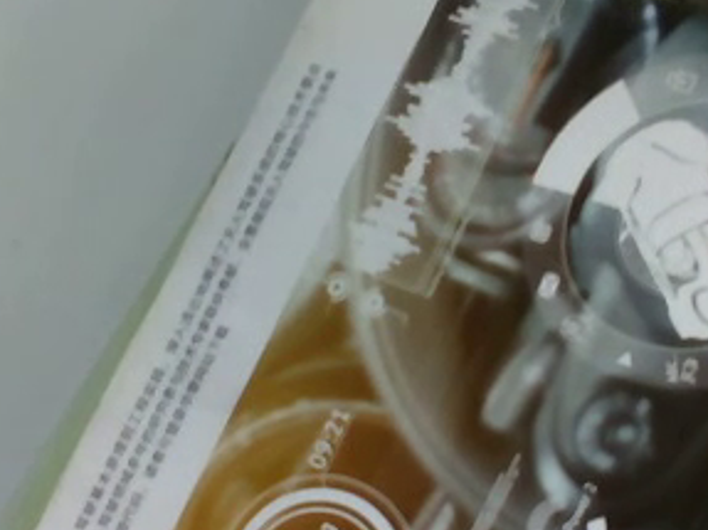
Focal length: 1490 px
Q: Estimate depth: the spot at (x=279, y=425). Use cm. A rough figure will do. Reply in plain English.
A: In this image, the depth of the spot at (x=279, y=425) is roughly 30 centimetres.
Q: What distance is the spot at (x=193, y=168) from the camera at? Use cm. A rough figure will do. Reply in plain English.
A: The spot at (x=193, y=168) has a depth from the camera of 47 centimetres.
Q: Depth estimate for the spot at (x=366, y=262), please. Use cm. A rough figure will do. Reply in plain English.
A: Seen from the camera, the spot at (x=366, y=262) lies at a depth of 31 centimetres.
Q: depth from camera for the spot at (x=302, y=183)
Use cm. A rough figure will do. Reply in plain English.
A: The depth of the spot at (x=302, y=183) is 33 centimetres.
